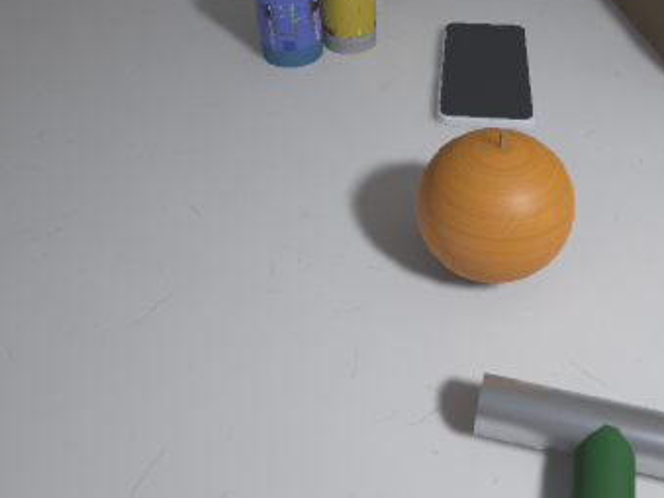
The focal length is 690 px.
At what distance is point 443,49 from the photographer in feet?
1.781

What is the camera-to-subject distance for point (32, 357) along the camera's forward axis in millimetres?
365

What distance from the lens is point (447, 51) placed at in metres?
0.540

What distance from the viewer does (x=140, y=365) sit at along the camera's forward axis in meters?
0.357

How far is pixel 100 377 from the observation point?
0.354 metres

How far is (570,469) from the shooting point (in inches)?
11.82
